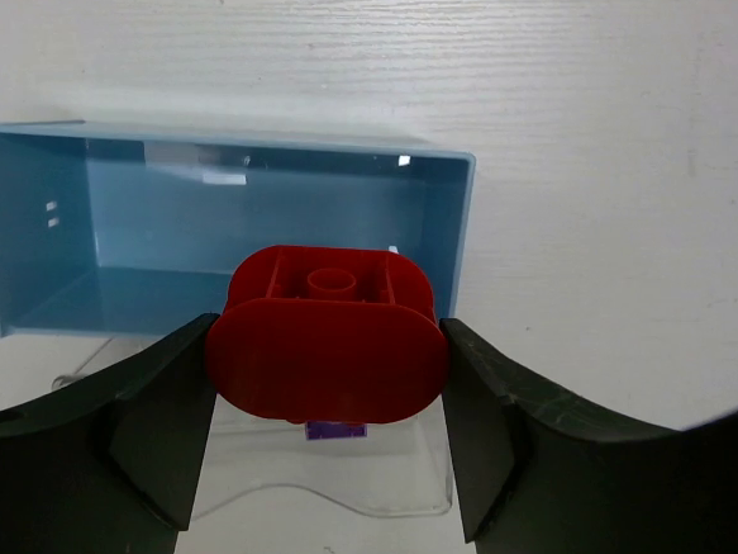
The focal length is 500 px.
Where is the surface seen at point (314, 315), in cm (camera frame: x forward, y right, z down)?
(12.0, -1.3, 0.9)

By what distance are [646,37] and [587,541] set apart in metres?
0.234

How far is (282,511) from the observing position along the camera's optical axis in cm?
29.7

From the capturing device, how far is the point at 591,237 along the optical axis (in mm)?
253

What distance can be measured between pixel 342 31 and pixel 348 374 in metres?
0.157

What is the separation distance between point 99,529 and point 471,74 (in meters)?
0.216

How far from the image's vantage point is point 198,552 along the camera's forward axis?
30.4cm

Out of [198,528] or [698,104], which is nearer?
[698,104]

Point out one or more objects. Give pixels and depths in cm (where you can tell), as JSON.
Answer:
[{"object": "red lego", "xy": [327, 332], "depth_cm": 12.3}, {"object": "clear container", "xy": [332, 502]}, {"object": "blue container", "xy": [28, 216], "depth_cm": 18.1}]

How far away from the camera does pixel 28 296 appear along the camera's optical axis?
183mm

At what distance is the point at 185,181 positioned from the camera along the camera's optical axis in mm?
228

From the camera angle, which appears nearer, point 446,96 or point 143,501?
point 143,501

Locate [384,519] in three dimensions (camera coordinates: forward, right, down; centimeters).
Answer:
(30.4, 0.9, 14.8)

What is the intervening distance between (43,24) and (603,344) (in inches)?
12.23

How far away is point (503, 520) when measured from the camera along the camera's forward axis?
87mm

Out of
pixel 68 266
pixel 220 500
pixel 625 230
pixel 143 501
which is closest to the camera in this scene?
pixel 143 501

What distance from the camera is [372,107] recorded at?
225 mm

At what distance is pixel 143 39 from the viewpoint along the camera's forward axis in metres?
0.209
